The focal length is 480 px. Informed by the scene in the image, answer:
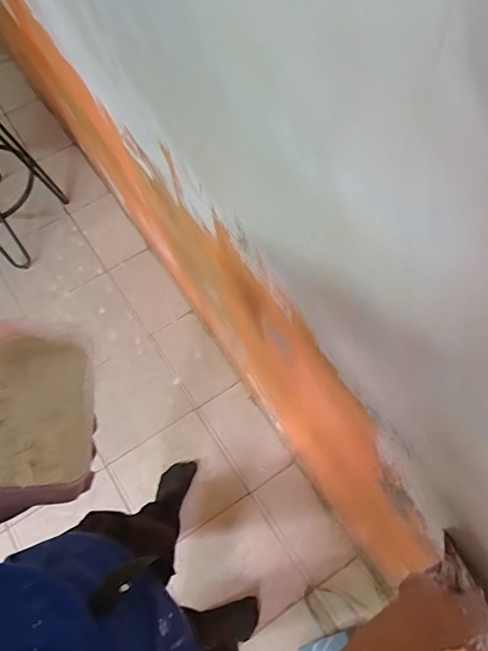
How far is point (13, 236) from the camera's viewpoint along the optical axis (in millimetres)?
1688

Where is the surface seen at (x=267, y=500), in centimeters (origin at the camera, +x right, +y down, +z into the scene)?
(7.0, 50.8, 131.7)

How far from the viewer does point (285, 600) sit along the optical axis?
1203 millimetres

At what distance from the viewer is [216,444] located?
1.416 m

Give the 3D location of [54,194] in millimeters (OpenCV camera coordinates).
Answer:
(-667, -452, 1836)

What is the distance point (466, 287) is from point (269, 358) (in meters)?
0.654

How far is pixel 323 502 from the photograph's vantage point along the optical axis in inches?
50.39

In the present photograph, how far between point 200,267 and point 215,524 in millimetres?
719

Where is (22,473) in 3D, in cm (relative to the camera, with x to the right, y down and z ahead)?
(-22.3, 15.4, 49.1)

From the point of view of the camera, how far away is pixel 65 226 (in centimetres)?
183.3

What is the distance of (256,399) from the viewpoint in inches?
57.32

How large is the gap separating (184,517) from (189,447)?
201mm

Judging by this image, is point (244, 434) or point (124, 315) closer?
point (244, 434)

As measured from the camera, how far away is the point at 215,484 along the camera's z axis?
136.0cm

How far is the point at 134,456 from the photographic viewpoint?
1.416m

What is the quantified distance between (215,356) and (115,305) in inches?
16.02

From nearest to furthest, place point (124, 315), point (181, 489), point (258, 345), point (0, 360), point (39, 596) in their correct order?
point (39, 596)
point (0, 360)
point (258, 345)
point (181, 489)
point (124, 315)

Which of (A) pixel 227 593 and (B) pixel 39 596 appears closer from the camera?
(B) pixel 39 596

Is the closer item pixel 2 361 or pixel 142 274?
pixel 2 361

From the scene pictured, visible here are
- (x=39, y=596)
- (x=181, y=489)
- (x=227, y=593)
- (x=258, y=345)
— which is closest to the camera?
(x=39, y=596)

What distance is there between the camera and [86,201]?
6.365ft

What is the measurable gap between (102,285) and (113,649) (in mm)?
1432

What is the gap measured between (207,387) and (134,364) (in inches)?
10.11
